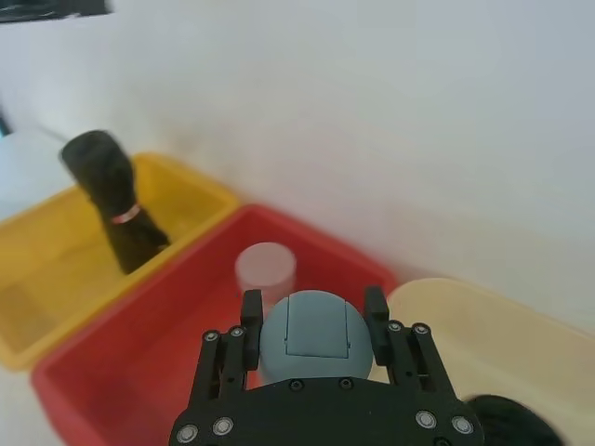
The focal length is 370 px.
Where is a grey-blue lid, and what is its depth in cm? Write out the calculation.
Position in the image: (313, 334)
Endpoints: (261, 338), (369, 332)
Span in the image = sqrt((369 - 261)**2 + (338 - 332)**2) = 108 px
Real span ~ 4.6 cm
Distance from the camera = focal length * real span / span in the image = 370 * 4.6 / 108 = 15.8 cm
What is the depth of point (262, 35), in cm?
29.2
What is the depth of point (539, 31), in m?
0.191
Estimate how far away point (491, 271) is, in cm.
29.5
